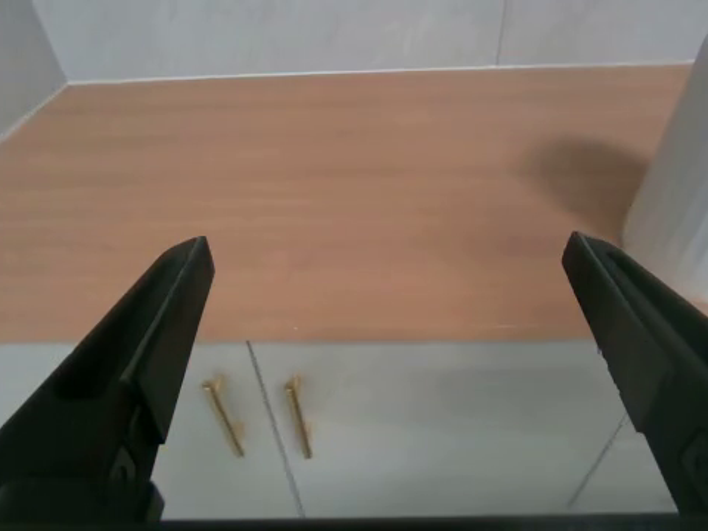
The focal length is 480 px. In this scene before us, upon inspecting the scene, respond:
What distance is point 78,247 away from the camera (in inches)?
20.57

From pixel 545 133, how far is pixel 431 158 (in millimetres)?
173

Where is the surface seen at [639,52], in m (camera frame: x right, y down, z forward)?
(0.491, -0.368, 0.819)

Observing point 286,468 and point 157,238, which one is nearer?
point 157,238

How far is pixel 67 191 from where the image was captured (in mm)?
604

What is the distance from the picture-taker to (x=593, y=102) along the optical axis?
726mm

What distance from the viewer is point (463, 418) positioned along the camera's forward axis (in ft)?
1.75

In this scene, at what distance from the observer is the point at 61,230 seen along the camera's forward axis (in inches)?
21.49

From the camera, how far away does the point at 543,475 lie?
685mm

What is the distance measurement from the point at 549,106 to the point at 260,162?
17.27 inches

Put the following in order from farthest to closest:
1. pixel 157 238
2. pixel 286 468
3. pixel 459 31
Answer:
pixel 459 31, pixel 286 468, pixel 157 238

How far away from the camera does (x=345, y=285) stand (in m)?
0.46

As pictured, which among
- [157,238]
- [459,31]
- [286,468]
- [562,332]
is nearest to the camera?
[562,332]

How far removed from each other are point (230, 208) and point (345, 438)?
1.007ft

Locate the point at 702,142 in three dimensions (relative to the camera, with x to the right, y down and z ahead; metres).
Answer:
(0.265, -0.094, 0.361)

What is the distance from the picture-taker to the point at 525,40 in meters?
0.81

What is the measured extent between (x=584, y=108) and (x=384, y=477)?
24.38 inches

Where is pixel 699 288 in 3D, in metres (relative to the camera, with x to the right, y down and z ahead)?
(0.298, 0.020, 0.407)

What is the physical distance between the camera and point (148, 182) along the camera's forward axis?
608 millimetres

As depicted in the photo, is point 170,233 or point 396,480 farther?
point 396,480

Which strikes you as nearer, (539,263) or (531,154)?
(539,263)

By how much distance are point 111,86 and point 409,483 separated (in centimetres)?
83.4

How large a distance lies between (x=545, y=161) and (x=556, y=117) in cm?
13.1
